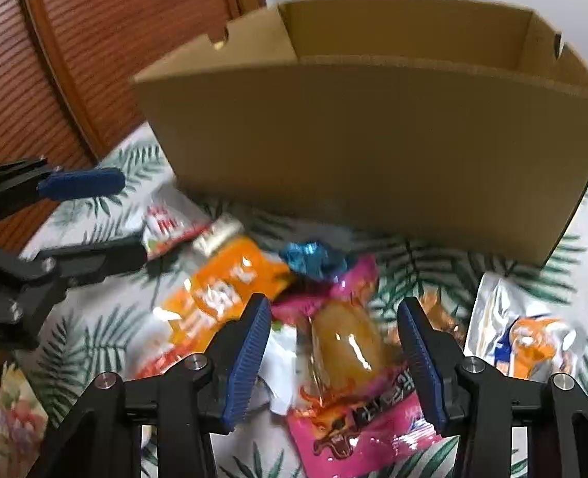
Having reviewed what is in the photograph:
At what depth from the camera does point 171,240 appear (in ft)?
0.786

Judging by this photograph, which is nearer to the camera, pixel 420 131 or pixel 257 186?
pixel 420 131

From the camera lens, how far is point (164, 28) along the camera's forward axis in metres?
0.755

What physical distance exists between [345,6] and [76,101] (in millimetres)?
698

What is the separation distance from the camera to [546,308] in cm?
14.3

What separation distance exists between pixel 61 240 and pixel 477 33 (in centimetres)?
51.6

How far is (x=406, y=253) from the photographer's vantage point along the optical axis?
0.198 metres

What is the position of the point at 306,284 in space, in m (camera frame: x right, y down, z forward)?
(0.007, 0.025, 0.178)

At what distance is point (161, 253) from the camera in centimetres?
24.8

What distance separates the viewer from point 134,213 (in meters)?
0.297

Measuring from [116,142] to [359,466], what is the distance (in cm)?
90.7

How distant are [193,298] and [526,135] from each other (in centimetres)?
20.0

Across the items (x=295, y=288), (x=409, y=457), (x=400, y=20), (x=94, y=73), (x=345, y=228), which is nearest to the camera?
(x=409, y=457)

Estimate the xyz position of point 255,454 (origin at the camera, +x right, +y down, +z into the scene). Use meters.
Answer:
(-0.024, 0.113, 0.139)

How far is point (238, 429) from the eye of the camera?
0.150m

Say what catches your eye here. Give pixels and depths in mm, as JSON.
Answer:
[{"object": "pink packet", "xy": [358, 424], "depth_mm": 133}]

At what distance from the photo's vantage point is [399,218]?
0.620 feet

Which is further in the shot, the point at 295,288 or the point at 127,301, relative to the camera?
the point at 127,301
